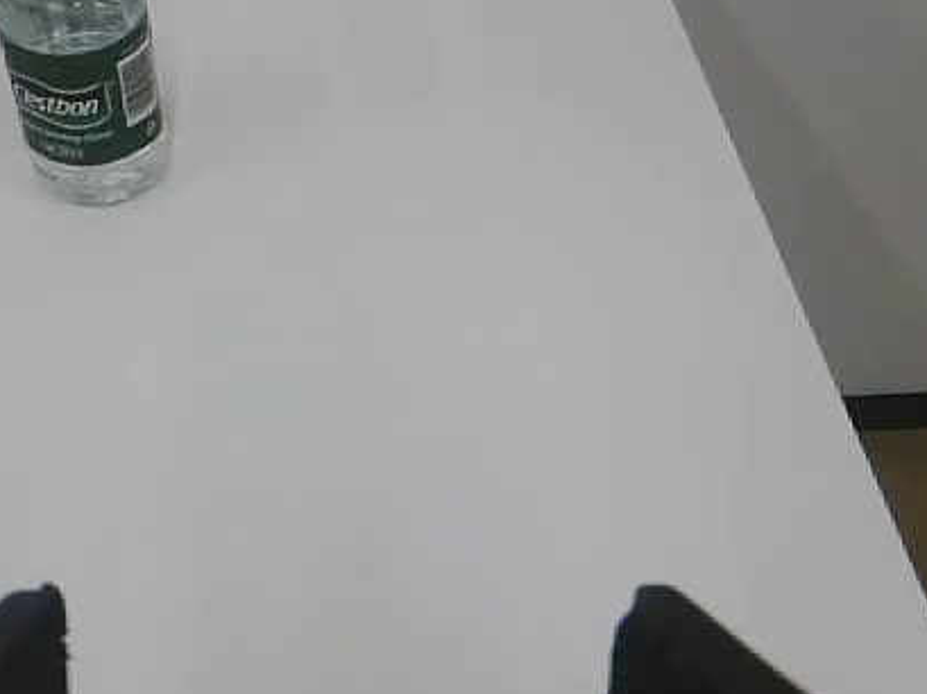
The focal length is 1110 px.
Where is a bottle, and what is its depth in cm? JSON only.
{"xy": [75, 62], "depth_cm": 39.6}
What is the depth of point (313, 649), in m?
0.34
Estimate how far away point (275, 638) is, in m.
0.34
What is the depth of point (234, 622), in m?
0.35
